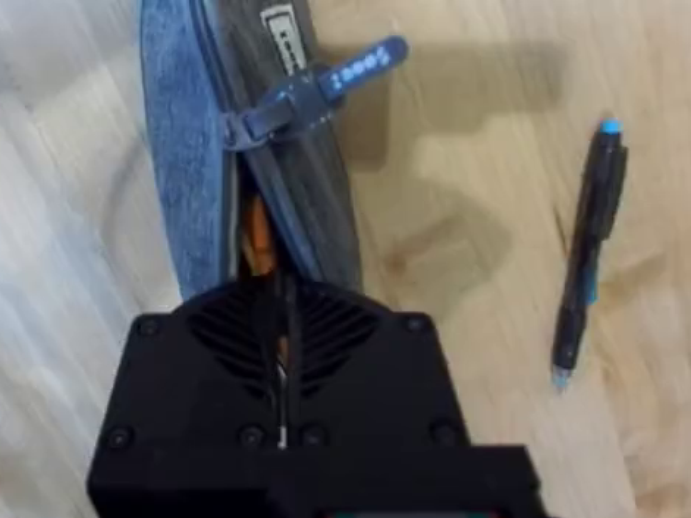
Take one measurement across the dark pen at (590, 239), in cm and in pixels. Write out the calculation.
Real span ≈ 15.1 cm
Opposite edges: (561, 389), (614, 120)
Span in the image = √((614 - 561)² + (389 - 120)²) = 274 px
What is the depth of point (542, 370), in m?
0.306
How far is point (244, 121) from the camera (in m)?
0.180
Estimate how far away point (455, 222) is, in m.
0.282
